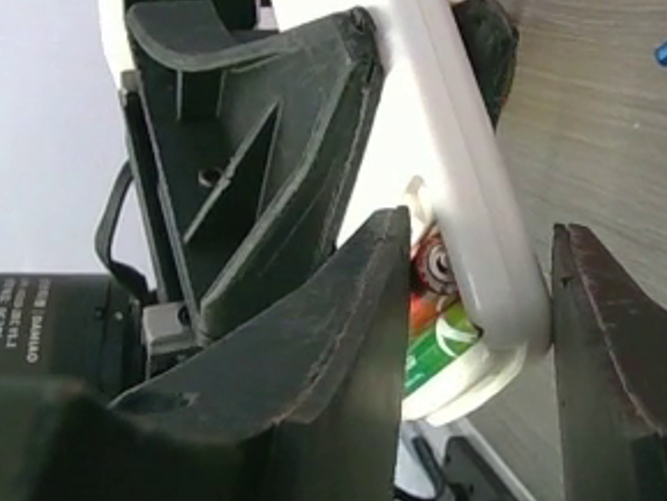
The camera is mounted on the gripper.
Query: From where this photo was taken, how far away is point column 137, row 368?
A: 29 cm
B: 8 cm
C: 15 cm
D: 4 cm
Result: A
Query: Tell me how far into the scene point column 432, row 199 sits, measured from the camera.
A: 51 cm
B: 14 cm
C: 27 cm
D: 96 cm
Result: B
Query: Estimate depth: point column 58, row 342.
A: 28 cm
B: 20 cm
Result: A
